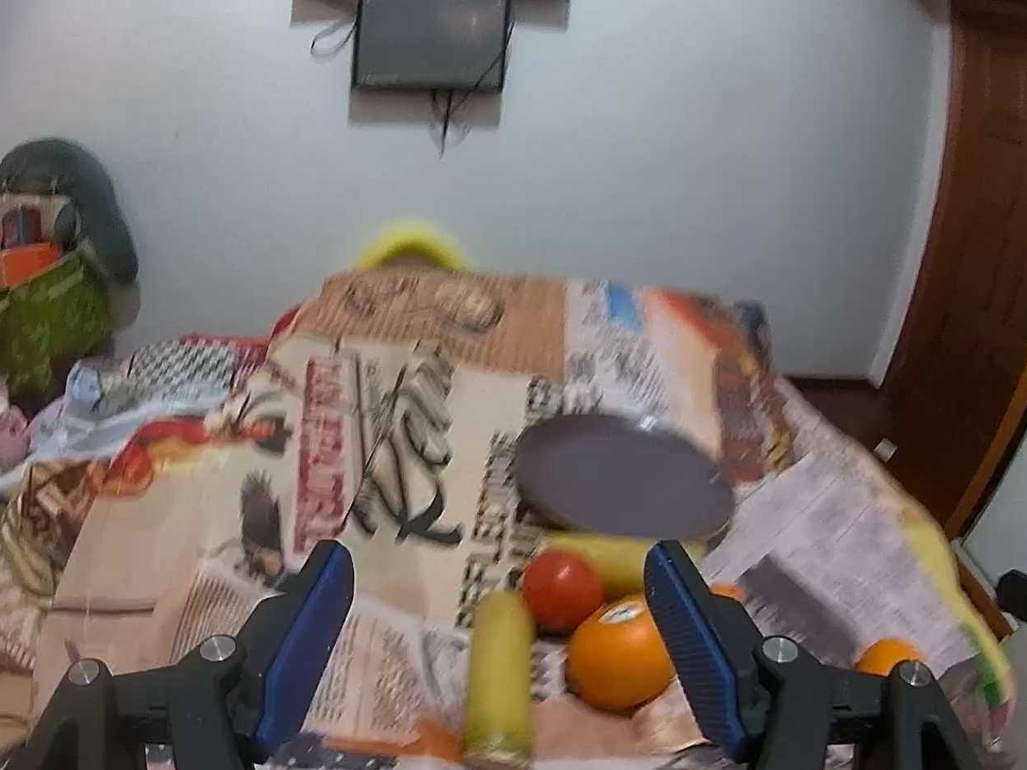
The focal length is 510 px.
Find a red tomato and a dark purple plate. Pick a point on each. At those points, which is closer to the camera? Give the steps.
Red tomato: pixel (561, 586), depth ~ 27.6 cm
Dark purple plate: pixel (611, 475), depth ~ 43.0 cm
Depths: 27.6 < 43.0
Answer: red tomato
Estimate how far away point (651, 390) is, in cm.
56.6
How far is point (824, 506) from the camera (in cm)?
41.1
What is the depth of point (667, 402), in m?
0.549
